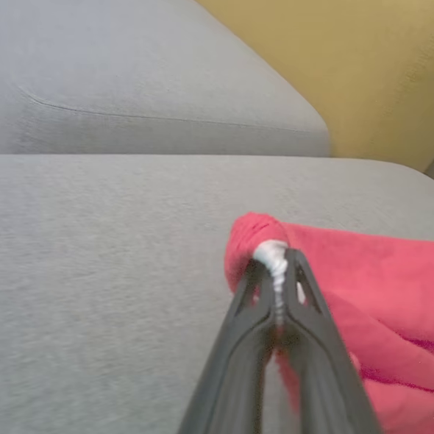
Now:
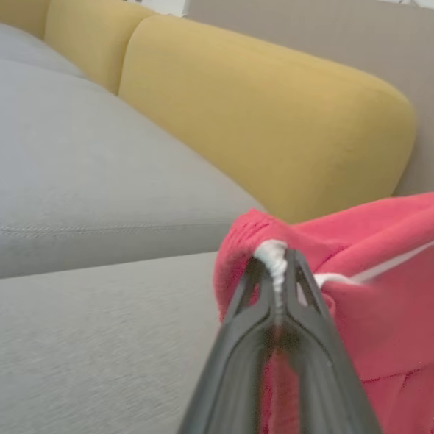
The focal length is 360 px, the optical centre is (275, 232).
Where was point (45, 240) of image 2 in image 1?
[96, 122]
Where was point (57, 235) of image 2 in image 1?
[108, 117]
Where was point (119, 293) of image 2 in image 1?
[175, 181]
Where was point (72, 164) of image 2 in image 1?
[123, 43]
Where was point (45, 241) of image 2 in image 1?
[96, 123]
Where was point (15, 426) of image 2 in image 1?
[69, 299]
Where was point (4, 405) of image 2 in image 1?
[59, 277]
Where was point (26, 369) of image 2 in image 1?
[80, 244]
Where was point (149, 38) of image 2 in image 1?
out of view
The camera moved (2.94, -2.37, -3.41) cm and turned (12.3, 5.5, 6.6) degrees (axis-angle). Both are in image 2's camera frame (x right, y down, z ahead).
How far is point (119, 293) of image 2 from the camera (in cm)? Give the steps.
Match in image 1: (175, 181)
Lens distortion: small
With the camera's turn undone = (175, 181) rotated by (-12.3, -5.5, -6.6) degrees = (136, 272)
Disparity in y = 272 - 293 = -21 px
Pixels from centre = 272 - 232 = 40 px
Depth = (focal length · move down - pixels from centre · move ahead) / disparity = (360 · (-2.37) - 40 · (-3.41)) / (-21) = (-853.2 - (-136.4)) / (-21) = -716.8 / (-21) = 34.1 cm
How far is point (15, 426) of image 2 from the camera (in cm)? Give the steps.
Match in image 1: (69, 299)
Lens distortion: too large to triangulate
Depth by eye ≈ 19.5 cm
